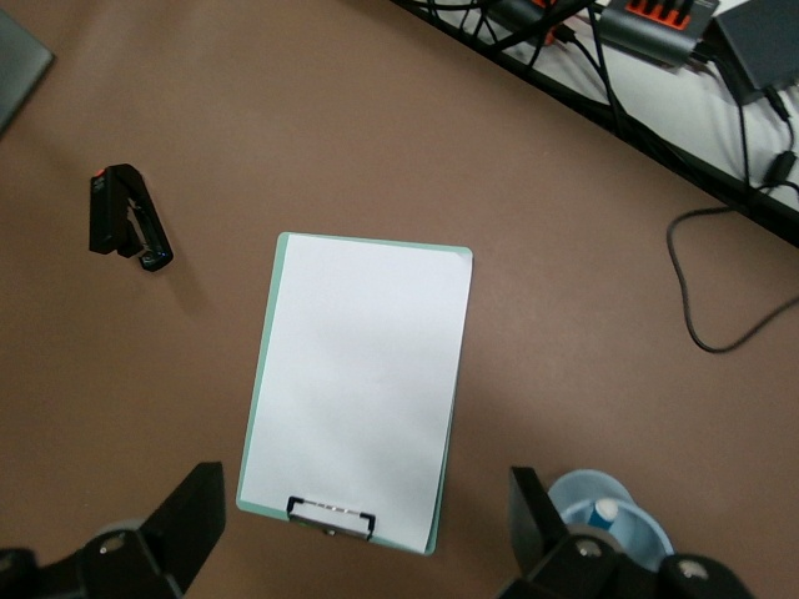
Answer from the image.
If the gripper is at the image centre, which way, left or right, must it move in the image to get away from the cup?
left
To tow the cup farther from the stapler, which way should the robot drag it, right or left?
right
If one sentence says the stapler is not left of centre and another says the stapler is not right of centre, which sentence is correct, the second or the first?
the second
